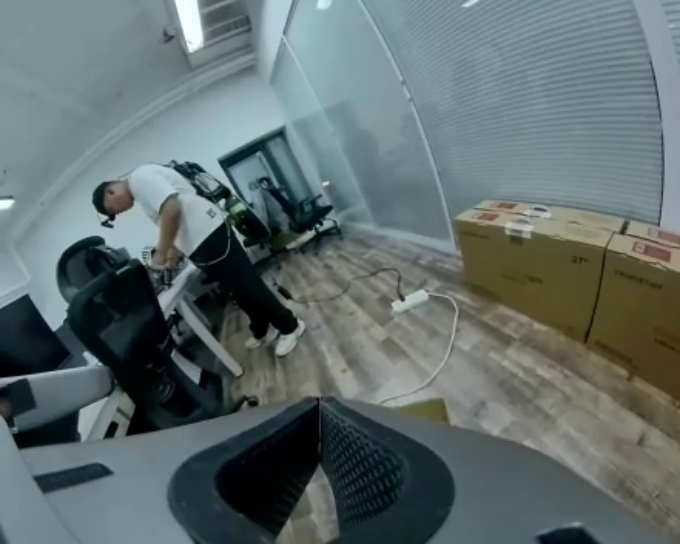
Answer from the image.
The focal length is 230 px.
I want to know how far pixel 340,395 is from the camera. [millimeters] 1061 millimeters
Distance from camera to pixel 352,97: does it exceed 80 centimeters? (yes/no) yes
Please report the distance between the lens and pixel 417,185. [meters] 1.621 meters
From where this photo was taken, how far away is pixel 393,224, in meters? 2.233 meters
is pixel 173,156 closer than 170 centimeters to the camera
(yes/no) no
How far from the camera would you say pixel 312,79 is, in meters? 1.881 meters
